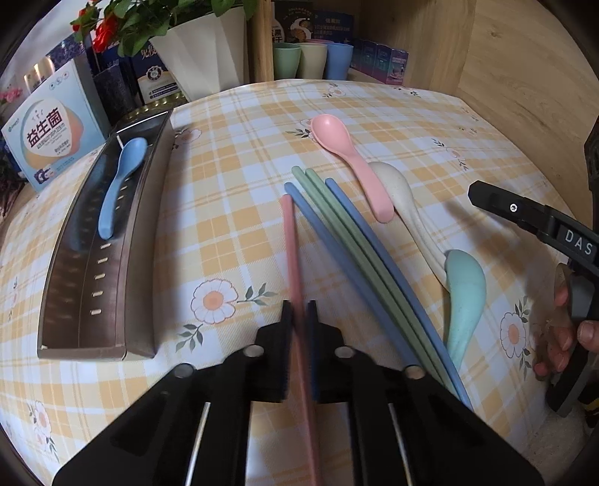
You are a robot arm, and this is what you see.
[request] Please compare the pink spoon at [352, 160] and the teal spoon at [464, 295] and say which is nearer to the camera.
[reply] I'd say the teal spoon.
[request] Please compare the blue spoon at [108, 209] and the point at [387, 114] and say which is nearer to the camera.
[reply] I'd say the blue spoon at [108, 209].
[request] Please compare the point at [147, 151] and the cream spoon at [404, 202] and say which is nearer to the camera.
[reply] I'd say the cream spoon at [404, 202].
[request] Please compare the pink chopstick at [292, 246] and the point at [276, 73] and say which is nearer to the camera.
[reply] I'd say the pink chopstick at [292, 246].
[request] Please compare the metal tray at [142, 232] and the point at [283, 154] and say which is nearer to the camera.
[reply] I'd say the metal tray at [142, 232].
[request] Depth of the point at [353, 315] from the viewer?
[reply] Estimated at 130 mm.
